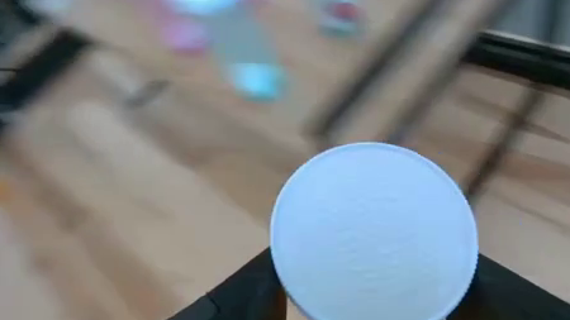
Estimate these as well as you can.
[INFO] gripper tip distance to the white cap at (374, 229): 2.1 centimeters
